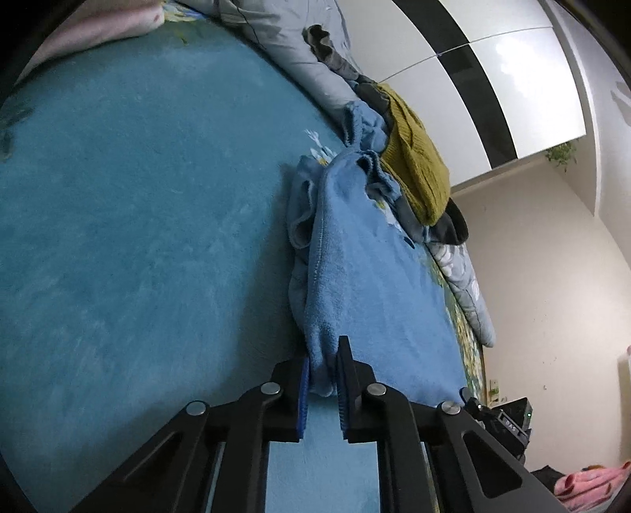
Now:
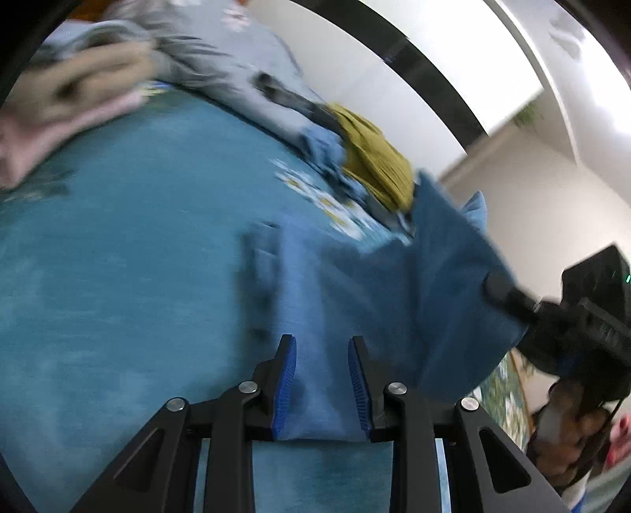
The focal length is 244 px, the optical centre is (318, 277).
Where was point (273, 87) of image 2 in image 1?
[328, 46]
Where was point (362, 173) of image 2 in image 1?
[399, 170]
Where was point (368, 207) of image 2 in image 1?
[397, 210]
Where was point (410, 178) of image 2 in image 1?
[447, 189]
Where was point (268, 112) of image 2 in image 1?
[315, 72]
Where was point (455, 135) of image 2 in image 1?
[486, 150]
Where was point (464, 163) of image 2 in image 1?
[483, 176]
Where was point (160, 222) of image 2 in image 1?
[130, 205]
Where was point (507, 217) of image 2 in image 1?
[512, 244]
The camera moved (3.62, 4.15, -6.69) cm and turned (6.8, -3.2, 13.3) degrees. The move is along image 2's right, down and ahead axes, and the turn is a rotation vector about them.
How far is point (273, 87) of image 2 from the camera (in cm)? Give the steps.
In image 1: (328, 46)
Lens distortion: too large to triangulate
Depth by eye ≈ 37.4 cm
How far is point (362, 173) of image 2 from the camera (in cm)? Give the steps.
In image 1: (399, 170)
Lens distortion: too large to triangulate
Depth by eye ≈ 48.2 cm
